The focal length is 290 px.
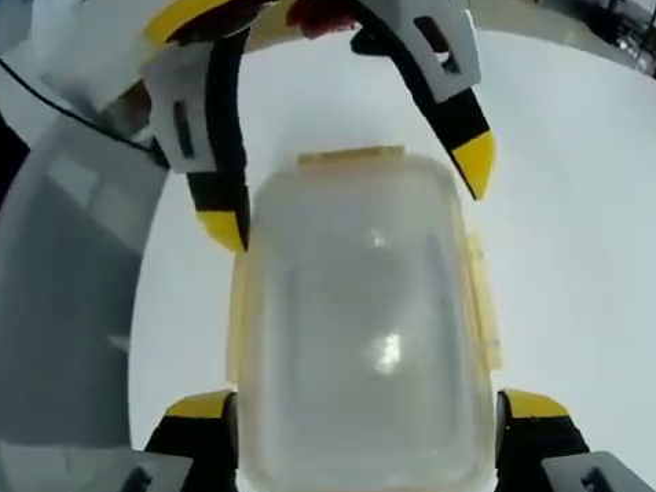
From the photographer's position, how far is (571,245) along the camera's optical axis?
0.579 feet

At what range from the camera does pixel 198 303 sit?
0.726 feet

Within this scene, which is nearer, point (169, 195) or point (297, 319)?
point (297, 319)

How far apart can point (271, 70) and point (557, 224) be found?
1.345ft

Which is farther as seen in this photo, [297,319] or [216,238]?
[297,319]

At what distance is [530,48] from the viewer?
0.324 metres

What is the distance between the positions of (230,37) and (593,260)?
0.280 meters

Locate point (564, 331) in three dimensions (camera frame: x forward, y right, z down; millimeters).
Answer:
(151, 168, 61)

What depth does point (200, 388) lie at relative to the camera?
190mm

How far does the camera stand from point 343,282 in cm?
18.4

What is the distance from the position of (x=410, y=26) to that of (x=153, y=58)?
0.085 metres

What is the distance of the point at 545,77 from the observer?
27.9 centimetres

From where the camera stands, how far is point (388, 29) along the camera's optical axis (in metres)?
0.071

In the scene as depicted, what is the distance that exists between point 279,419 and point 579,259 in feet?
0.834

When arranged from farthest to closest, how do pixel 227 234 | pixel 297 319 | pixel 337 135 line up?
1. pixel 337 135
2. pixel 297 319
3. pixel 227 234

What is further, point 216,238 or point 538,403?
point 216,238

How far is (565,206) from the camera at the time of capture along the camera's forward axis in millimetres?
192

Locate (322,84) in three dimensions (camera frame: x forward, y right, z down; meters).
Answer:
(0.323, -0.012, -0.201)

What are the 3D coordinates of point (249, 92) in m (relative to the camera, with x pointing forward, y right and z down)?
(0.350, -0.112, -0.209)

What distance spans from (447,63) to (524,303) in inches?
6.64

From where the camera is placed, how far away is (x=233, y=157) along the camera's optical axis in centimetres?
11.5

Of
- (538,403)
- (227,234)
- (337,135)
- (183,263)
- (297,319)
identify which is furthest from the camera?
(337,135)

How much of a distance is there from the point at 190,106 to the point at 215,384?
18.5 centimetres
